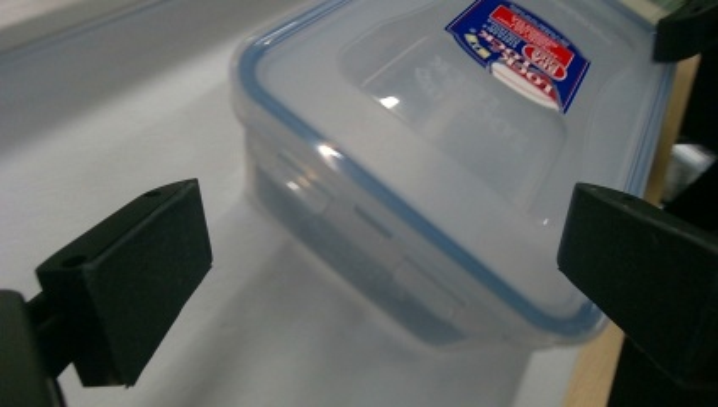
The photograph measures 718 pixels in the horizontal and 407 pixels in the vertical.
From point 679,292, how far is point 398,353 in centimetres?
9.7

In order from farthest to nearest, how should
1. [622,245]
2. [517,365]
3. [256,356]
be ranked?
1. [517,365]
2. [256,356]
3. [622,245]

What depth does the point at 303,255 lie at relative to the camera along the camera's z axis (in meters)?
0.149

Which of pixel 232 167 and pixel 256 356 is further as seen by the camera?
pixel 232 167

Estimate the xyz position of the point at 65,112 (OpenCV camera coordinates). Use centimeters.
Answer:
(-12.0, -3.7, 14.9)

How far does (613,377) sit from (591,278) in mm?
121

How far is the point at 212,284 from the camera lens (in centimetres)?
13.4

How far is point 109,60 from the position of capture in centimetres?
16.6

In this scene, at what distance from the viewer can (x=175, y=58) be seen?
177 millimetres

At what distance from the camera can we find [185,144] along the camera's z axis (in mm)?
157

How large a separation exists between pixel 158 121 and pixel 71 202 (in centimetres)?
4.7

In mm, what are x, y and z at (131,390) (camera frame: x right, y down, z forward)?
(-70, 58, 113)

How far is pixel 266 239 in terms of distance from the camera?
0.486 feet

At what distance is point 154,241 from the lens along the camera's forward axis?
2.80 inches

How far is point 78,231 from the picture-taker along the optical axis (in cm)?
12.9

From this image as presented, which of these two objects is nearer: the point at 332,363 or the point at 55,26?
the point at 332,363
